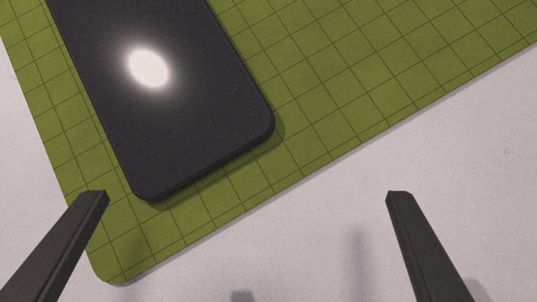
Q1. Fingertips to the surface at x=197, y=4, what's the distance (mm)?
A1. 110

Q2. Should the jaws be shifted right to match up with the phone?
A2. No.

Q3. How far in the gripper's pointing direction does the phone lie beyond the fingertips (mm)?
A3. 69

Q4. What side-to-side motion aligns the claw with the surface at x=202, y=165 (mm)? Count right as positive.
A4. -25

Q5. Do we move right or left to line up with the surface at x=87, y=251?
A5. left

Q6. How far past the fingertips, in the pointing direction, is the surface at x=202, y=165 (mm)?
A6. 37

